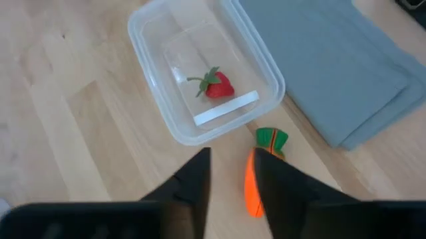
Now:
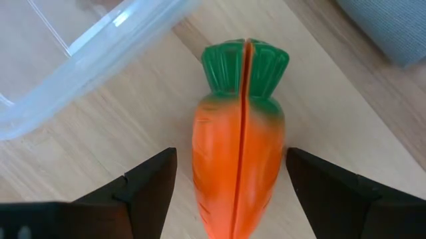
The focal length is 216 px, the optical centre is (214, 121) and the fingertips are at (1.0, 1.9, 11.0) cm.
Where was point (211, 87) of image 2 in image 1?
[259, 145]
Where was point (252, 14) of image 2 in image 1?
[277, 120]
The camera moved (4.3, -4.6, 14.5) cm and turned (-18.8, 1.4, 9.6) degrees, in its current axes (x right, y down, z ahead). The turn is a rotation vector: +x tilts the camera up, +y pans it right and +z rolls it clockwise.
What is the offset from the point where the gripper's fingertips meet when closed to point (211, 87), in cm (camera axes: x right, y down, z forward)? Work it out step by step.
Match in image 1: (259, 145)
Lens distortion: small
With the camera's turn undone = (259, 145) rotated by (18.8, -1.4, -9.6) degrees = (252, 66)
Parallax in x = 252 − 211 = 41 px
Pixels from centre = 252 − 214 = 38 px
Depth = (focal length × move right − pixels from centre × move ahead) ÷ parallax = (216 × 4.3 − 38 × 14.5) ÷ 41 = (928.8 − 551) ÷ 41 = 377.8 ÷ 41 = 9.2 cm
Right of the camera = (x − centre x) × depth ÷ focal length = (211 − 214) × 9.2 ÷ 216 = -0.1 cm
Down from the camera = (y − centre y) × depth ÷ focal length = (87 − 121) × 9.2 ÷ 216 = -1.4 cm
From the fingertips = (right, down, depth) − fingertips = (-0.1, -1.4, 9.2) − (1.0, 1.9, 11.0) = (-1.1, -3.3, -1.8) cm
Between the fingers? no
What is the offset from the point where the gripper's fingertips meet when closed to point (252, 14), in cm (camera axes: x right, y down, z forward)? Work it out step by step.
Match in image 1: (277, 120)
Lens distortion: small
With the camera's turn undone = (277, 120) rotated by (18.8, -1.4, -9.6) degrees = (268, 36)
Parallax in y = 36 − 14 = 22 px
Pixels from centre = 36 − 121 = -85 px
Depth = (focal length × move down − pixels from centre × move ahead) ÷ parallax = (216 × (-4.6) − (-85) × 14.5) ÷ 22 = (-993.6 − (-1232.5)) ÷ 22 = 238.9 ÷ 22 = 10.9 cm
Right of the camera = (x − centre x) × depth ÷ focal length = (252 − 214) × 10.9 ÷ 216 = 1.9 cm
Down from the camera = (y − centre y) × depth ÷ focal length = (14 − 121) × 10.9 ÷ 216 = -5.4 cm
From the fingertips = (right, down, depth) − fingertips = (1.9, -5.4, 10.9) − (1.0, 1.9, 11.0) = (0.9, -7.3, -0.1) cm
Between the fingers? no
